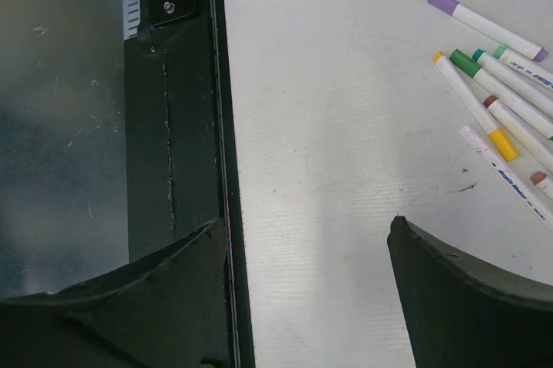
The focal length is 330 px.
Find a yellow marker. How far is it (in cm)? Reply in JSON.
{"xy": [491, 126], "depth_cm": 29.9}
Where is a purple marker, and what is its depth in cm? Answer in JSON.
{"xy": [536, 57], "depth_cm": 29.4}
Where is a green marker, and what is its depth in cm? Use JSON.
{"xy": [541, 123], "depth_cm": 28.7}
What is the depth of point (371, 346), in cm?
31.9
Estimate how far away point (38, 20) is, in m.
0.493
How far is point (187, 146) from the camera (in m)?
0.398
